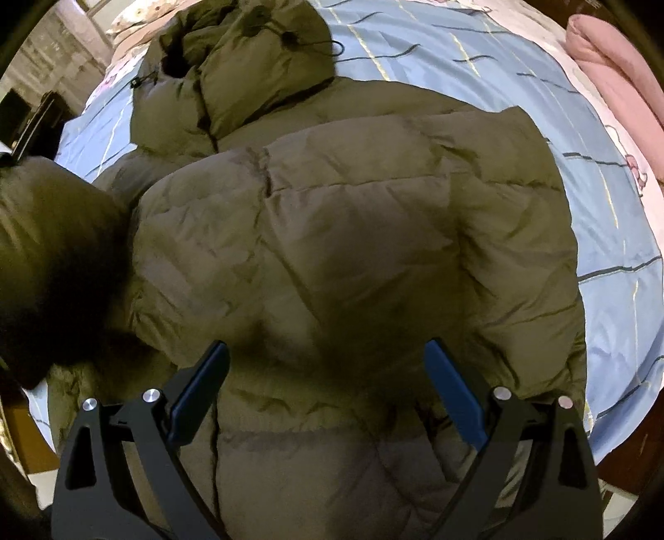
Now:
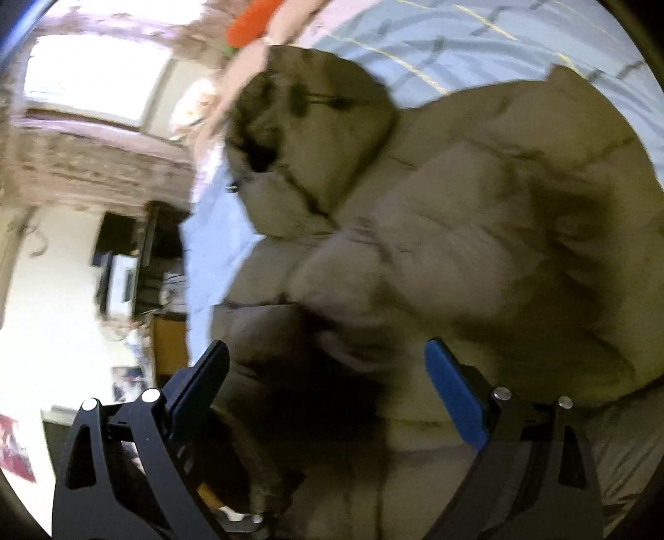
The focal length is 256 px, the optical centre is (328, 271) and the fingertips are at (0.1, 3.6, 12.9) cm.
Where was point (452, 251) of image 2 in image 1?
[348, 204]
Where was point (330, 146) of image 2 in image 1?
[255, 72]
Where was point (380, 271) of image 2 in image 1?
[256, 203]
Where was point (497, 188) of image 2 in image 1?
[419, 164]
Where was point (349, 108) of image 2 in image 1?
[294, 48]
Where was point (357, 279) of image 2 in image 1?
[228, 203]
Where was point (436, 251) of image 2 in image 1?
[330, 199]
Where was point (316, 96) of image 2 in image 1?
[274, 23]
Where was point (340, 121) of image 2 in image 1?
[280, 55]
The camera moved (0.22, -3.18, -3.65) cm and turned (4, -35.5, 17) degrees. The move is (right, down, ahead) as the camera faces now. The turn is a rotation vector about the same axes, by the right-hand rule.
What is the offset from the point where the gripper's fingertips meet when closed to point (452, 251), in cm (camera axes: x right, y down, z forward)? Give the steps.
Same point in image 1: (348, 204)
Lens distortion: small
Corrected for the turn = (348, 204) rotated by (-4, 35.5, -17) degrees = (510, 177)
Disparity in y = 177 - 251 = -74 px
Pixels from centre = 177 - 271 = -94 px
Depth = (focal length * move down - pixels from centre * move ahead) / disparity = (256 * (-3.18) - (-94) * (-3.65)) / (-74) = (-814.08 - 343.1) / (-74) = -1157.18 / (-74) = 15.6 cm
Right of the camera ~ 8.2 cm
Down from the camera ~ -1.3 cm
Offset = (right, down, depth) - fingertips = (8.2, -1.3, 15.6) - (0.1, 3.6, 12.9) = (8.1, -4.9, 2.7) cm
Between the fingers? no
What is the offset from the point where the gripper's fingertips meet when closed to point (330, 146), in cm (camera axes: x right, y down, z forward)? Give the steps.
Same point in image 1: (255, 72)
Lens distortion: too large to triangulate
Depth ~ 25.6 cm
Right of the camera ~ 0.2 cm
Down from the camera ~ -13.7 cm
Offset = (right, down, depth) - fingertips = (0.2, -13.7, 25.6) - (0.1, 3.6, 12.9) = (0.1, -17.3, 12.7) cm
Between the fingers? no
